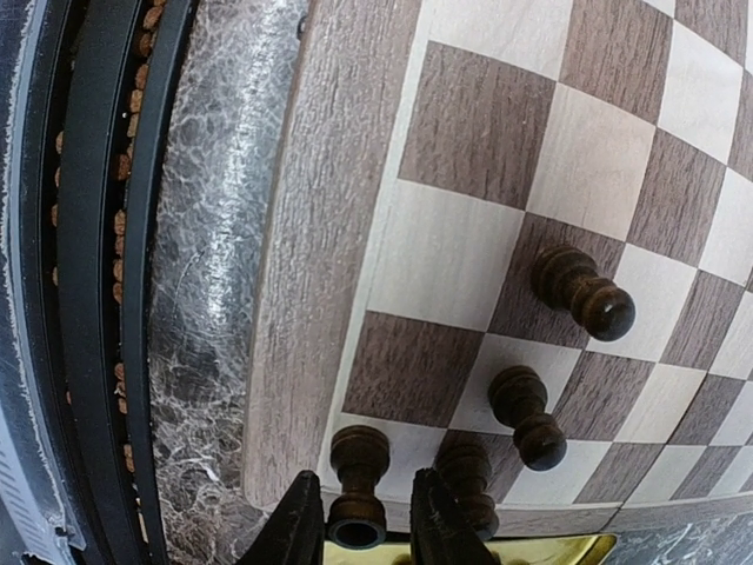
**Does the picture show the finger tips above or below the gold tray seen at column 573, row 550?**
Above.

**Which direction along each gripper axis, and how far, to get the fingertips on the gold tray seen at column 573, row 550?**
0.115 metres to the right, then 0.120 metres down, then 0.028 metres forward.

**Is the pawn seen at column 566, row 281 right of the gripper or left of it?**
Right.

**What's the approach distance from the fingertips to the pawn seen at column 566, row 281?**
~0.009 metres.

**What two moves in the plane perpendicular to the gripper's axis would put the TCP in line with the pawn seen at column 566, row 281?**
0.042 metres to the right, then 0.054 metres up.

